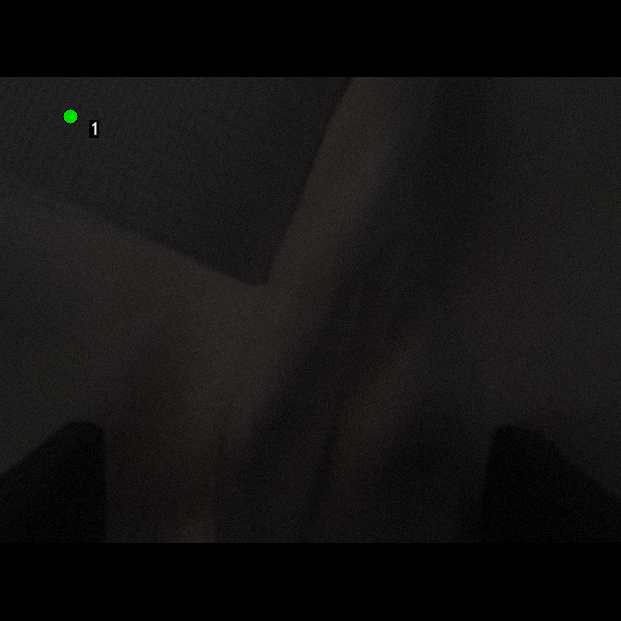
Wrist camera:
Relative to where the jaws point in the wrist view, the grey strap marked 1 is 5.6 centimetres up.
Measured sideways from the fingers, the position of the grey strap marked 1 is 3.4 centimetres left.
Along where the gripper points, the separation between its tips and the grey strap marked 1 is 0.7 centimetres.
